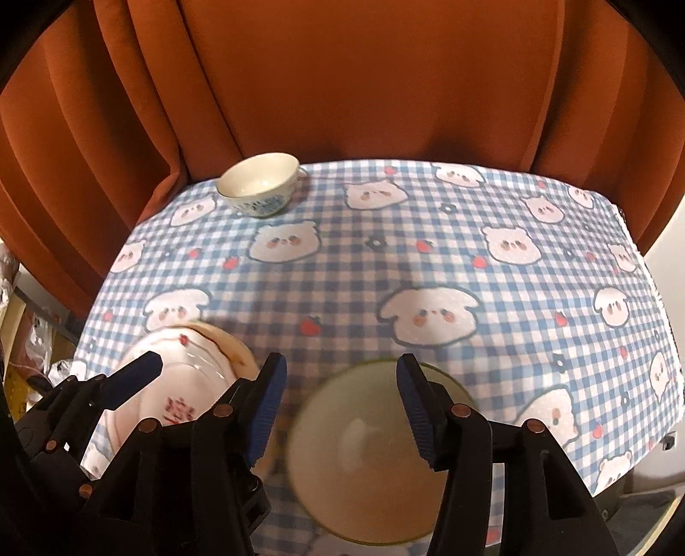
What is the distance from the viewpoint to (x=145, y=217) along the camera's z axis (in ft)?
1.413

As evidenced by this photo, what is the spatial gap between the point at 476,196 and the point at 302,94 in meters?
0.342

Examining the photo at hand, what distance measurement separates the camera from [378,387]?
0.509ft

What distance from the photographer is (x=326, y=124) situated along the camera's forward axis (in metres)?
0.394

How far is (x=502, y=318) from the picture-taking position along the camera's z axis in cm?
26.7

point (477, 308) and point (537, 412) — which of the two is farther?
point (477, 308)

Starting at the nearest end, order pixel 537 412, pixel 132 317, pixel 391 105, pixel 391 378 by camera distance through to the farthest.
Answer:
pixel 391 378 → pixel 537 412 → pixel 132 317 → pixel 391 105

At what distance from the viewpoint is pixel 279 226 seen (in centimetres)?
37.3

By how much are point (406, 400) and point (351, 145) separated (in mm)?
461

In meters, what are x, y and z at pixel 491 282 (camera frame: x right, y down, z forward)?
(0.191, -0.013, 0.295)

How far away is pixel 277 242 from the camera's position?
0.354 meters

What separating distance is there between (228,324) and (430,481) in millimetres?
260

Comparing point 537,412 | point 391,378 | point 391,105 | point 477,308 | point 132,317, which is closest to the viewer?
point 391,378

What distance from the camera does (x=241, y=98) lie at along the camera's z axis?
0.331 m

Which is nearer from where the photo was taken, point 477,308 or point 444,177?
point 477,308

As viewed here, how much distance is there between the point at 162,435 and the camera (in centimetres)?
6.2

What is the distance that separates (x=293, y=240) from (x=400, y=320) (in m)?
0.181

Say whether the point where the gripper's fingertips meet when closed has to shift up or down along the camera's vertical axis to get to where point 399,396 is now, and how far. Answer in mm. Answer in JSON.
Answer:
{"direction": "down", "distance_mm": 28}

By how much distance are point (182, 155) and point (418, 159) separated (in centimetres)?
47.0

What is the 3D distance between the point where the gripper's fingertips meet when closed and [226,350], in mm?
141

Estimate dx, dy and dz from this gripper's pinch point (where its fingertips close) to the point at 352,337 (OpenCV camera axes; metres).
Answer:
(0.012, 0.009, 0.142)

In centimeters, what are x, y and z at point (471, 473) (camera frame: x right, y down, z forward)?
(3.2, 4.5, 4.8)

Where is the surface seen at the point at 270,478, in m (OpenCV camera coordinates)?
(-0.066, 0.173, 0.195)

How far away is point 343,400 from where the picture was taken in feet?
0.501

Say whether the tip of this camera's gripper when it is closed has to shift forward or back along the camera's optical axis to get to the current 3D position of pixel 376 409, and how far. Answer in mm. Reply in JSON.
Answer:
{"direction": "forward", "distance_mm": 20}

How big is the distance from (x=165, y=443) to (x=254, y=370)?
15.4 cm

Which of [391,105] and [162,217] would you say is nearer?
[391,105]
